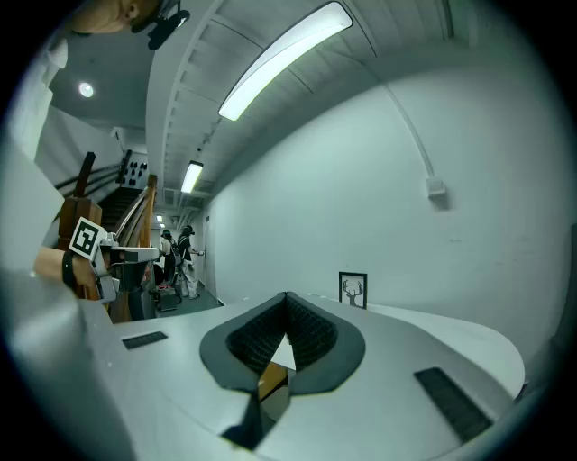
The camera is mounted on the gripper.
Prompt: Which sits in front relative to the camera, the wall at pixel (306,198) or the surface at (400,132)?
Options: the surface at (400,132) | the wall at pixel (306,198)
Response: the surface at (400,132)

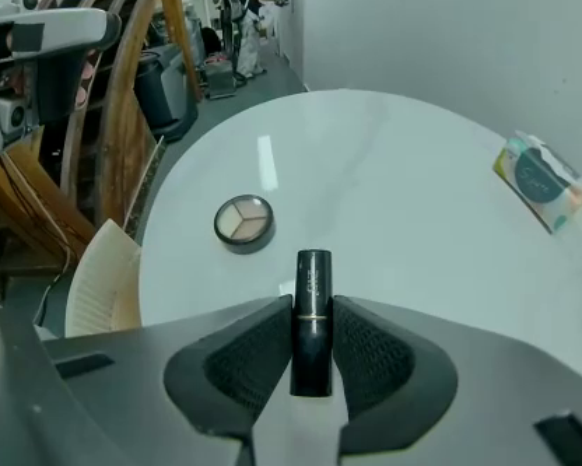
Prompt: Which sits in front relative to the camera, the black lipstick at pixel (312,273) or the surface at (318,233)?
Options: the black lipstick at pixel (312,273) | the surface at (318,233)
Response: the black lipstick at pixel (312,273)

